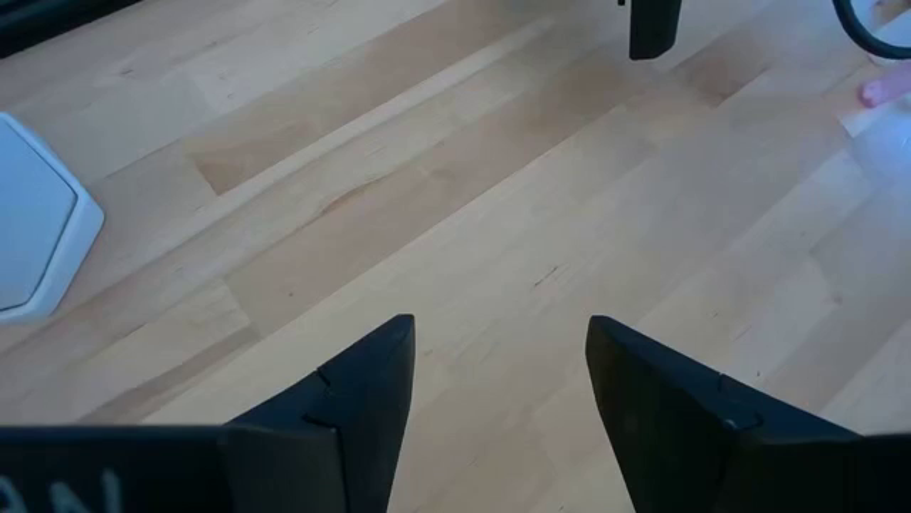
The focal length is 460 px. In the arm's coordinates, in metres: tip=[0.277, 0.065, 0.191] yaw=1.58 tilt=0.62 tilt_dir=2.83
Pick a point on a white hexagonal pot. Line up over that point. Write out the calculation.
White hexagonal pot: pixel (30, 214)
Going straight down, the gripper lands at: (408, 361)
Offset right in the image: about -0.208 m
Offset up in the image: about 0.076 m
Image right, in the arm's axes = (cos(yaw), sin(yaw)) = (cos(1.58), sin(1.58)) = (-0.009, 1.000)
Image up, in the arm's axes = (-sin(yaw), cos(yaw)) = (-1.000, -0.009)
Move = offset right * image right + offset up * image up = -0.208 * (-0.009, 1.000) + 0.076 * (-1.000, -0.009) = (-0.074, -0.209) m
New position = tip + move = (0.277, 0.065) + (-0.074, -0.209) = (0.203, -0.144) m
Length of the move = sqrt((-0.074)^2 + (-0.209)^2) = 0.222 m
Lined up before moving (within 0.02 m)? 0.222 >= 0.02, so no
